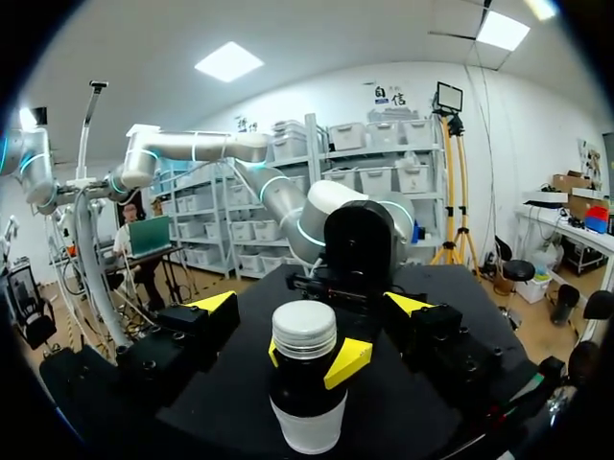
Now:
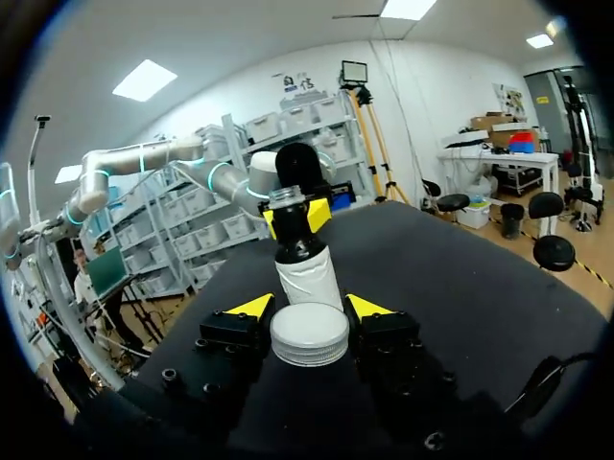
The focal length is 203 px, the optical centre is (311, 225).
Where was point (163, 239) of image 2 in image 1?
[220, 218]
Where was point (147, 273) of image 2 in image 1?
[195, 243]
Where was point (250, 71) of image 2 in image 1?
[342, 74]
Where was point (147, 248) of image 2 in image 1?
[203, 221]
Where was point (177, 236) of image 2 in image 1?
[235, 219]
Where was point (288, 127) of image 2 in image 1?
[373, 142]
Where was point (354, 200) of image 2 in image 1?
[423, 238]
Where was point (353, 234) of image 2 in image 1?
hidden
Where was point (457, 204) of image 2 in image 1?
[521, 275]
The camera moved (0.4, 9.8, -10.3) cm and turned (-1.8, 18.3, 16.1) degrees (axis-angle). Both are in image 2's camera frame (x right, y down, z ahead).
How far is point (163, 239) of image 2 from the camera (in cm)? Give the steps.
Match in image 1: (220, 218)
Lens distortion: too large to triangulate
Depth ≈ 200.2 cm
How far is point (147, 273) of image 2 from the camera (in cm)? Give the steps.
Match in image 1: (195, 243)
Lens distortion: too large to triangulate
Depth ≈ 221.2 cm
